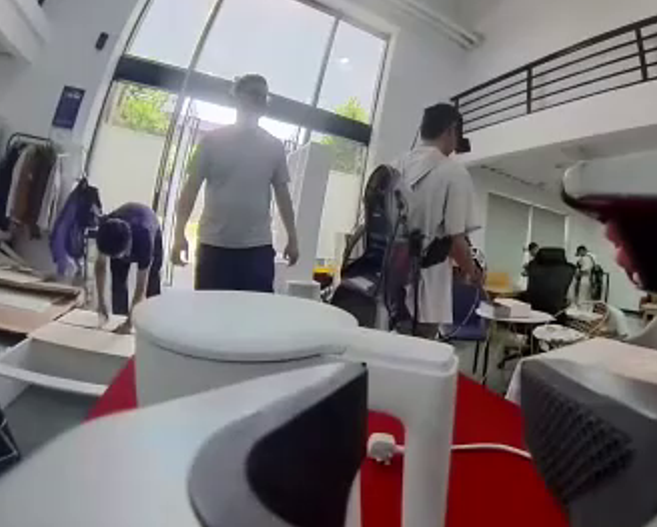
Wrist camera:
Where along the depth axis is the spot at pixel (313, 183), counting from the camera? Give it in m. Leave out the unit.
=> 2.66
I need to know if the spot at pixel (349, 63) is closer than 9 m to the camera. (Y/N)
=> Y.
From the spot at pixel (385, 55), how far is the spot at pixel (621, 129)? Give it in m. Leave out the unit.
=> 3.18
How far away from the viewer does the spot at pixel (349, 33) sit? Give it in m. Leave out the unit.
=> 3.44
How much farther from the camera is the spot at pixel (361, 35) than the spot at pixel (633, 99)? Give it in m. Leave out the unit.
=> 2.03
Measured from the camera, is the spot at pixel (621, 129) farther than the spot at pixel (385, 55)? (Y/N)
=> N.
